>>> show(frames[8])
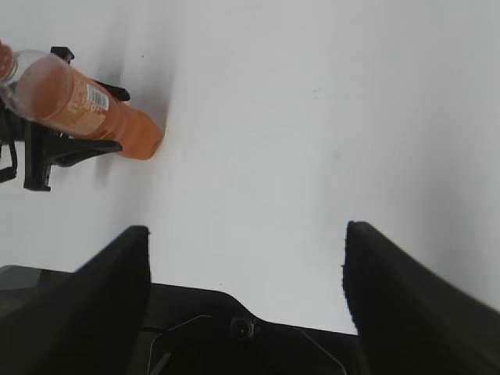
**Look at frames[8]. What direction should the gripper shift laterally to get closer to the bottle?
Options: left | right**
left

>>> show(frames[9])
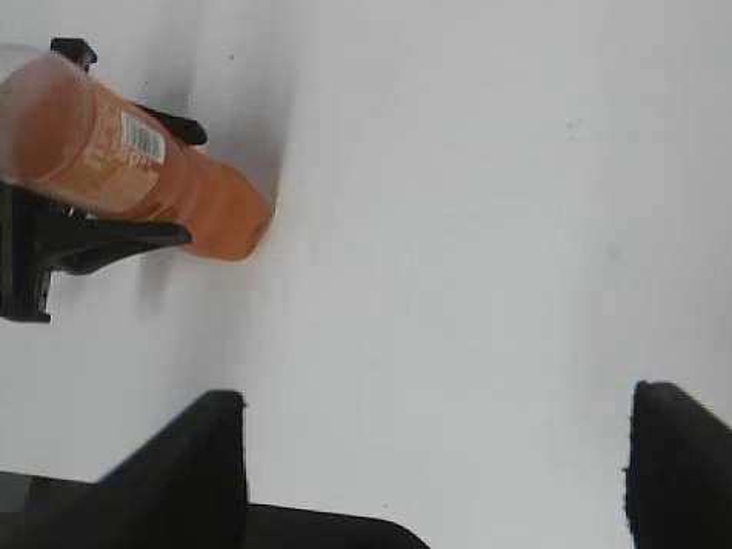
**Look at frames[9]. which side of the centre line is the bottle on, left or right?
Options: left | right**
left

